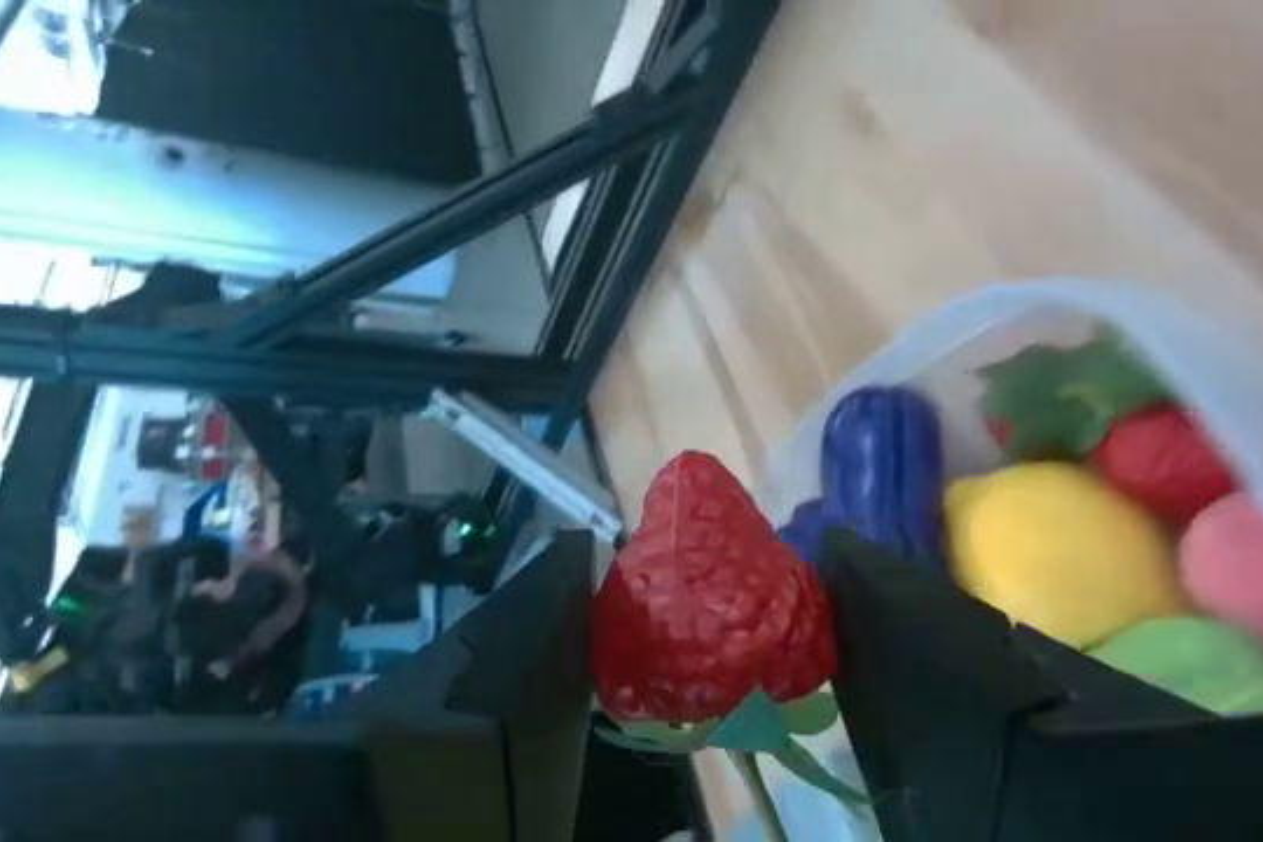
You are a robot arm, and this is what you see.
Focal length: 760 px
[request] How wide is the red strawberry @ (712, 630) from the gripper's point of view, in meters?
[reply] 0.028
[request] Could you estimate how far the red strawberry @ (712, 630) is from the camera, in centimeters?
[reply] 9.1
